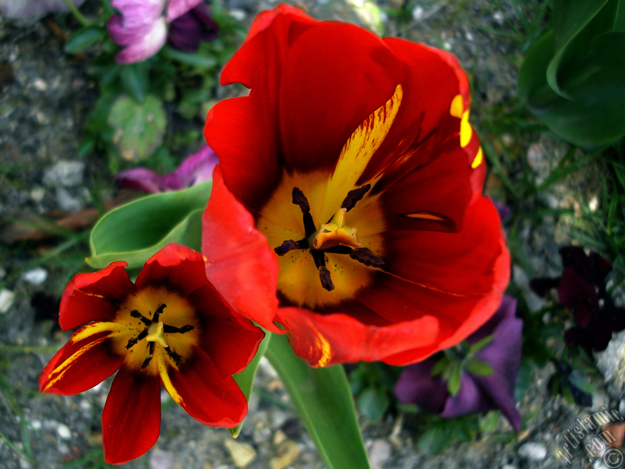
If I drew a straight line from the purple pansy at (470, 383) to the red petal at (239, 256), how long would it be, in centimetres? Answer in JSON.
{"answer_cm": 12.7}

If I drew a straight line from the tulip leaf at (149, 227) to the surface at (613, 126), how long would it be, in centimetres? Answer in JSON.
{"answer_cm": 15.4}

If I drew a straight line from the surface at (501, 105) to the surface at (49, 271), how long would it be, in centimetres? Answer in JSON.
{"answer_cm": 20.0}

